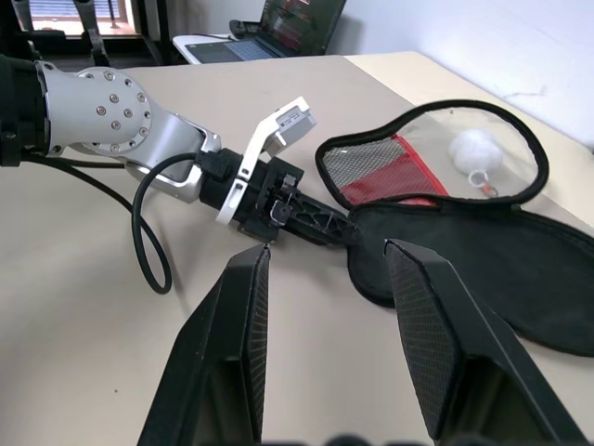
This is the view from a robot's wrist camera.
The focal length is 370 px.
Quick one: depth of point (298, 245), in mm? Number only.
323
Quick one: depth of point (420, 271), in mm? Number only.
76
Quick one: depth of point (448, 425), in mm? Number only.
66
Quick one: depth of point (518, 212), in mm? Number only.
398
